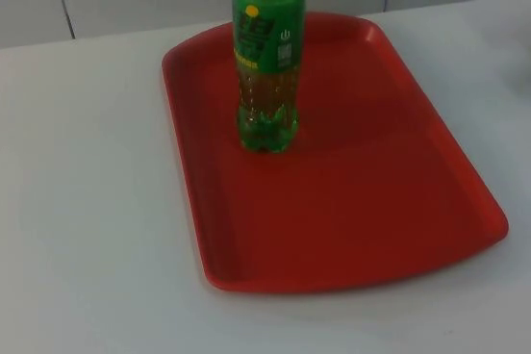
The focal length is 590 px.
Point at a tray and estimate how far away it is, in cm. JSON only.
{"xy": [367, 213], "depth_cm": 51.9}
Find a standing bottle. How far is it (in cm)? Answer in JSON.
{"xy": [268, 78], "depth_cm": 50.7}
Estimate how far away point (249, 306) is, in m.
0.466
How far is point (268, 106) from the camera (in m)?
0.536
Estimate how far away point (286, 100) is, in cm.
53.5
